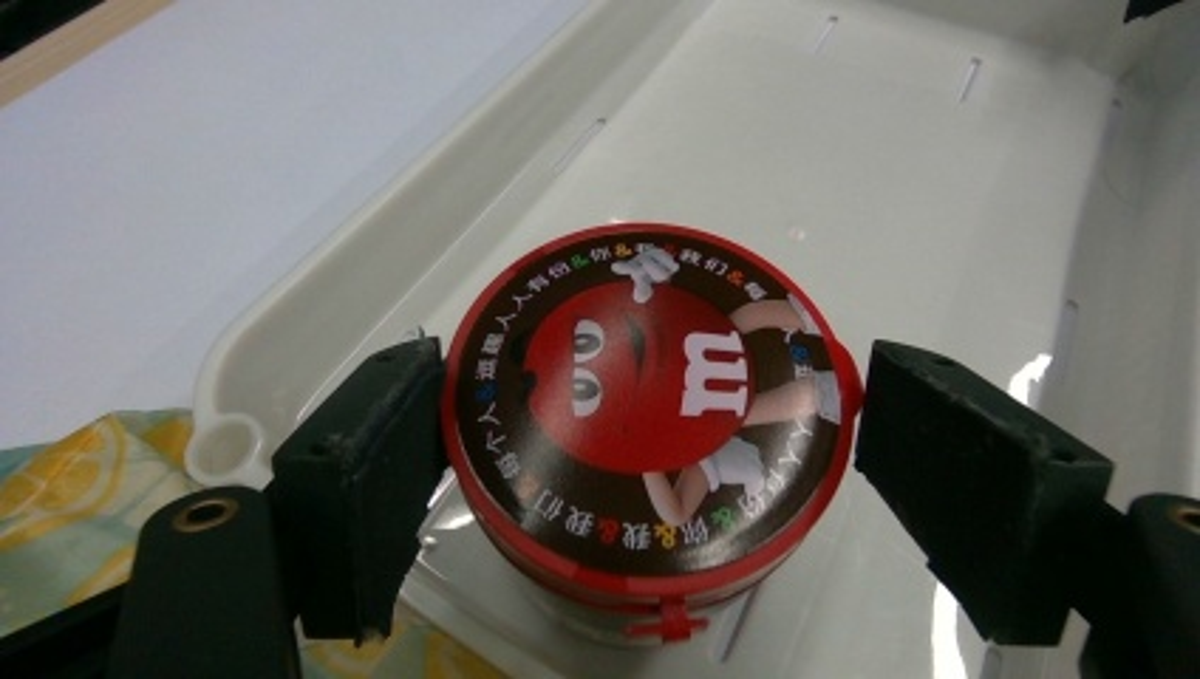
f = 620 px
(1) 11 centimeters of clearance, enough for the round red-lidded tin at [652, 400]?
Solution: Yes.
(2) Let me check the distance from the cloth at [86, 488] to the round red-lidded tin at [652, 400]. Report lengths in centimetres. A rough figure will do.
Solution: 12
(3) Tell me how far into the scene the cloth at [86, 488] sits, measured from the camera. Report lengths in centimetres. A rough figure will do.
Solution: 13
